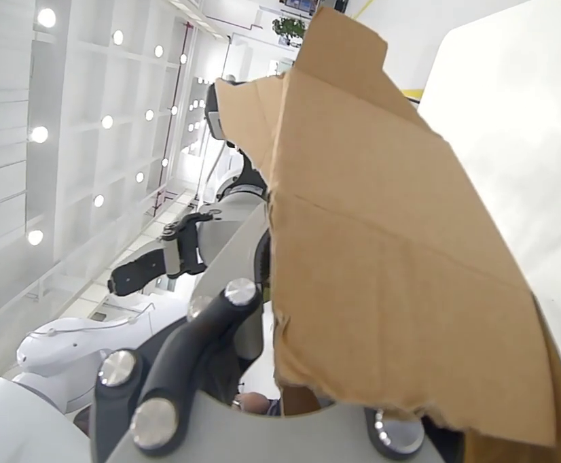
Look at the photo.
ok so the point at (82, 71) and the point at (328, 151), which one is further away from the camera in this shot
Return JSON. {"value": "point at (82, 71)"}
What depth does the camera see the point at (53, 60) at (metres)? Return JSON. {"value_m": 4.24}
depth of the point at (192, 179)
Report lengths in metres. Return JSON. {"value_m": 7.34}
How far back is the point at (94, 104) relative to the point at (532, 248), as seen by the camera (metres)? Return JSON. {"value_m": 4.91}
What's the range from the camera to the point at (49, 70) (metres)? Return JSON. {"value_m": 4.27}
